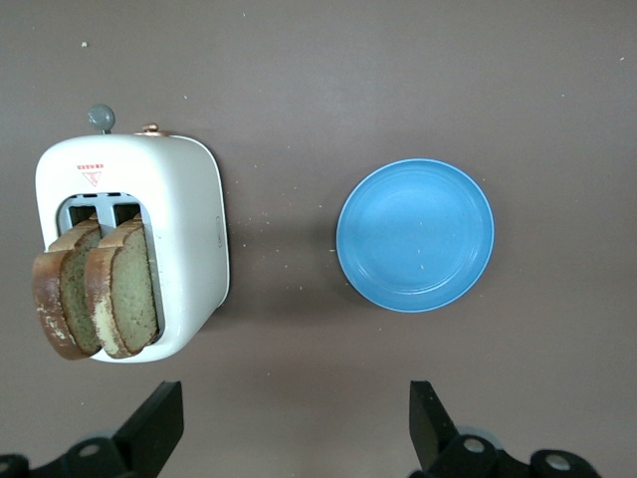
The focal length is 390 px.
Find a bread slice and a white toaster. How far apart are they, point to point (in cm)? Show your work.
Bread slice: at (58, 268), depth ≈ 29.2 cm
White toaster: at (162, 176), depth ≈ 34.1 cm
Offset across the image ≈ 9.9 cm
Depth offset = 34.1 − 29.2 = 4.9 cm
Total distance = √(offset across the image² + depth offset²) = √(9.9² + 4.9²) = 11.0 cm
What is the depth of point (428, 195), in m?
0.488
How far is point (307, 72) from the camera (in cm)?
46.3
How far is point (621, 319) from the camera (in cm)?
52.8
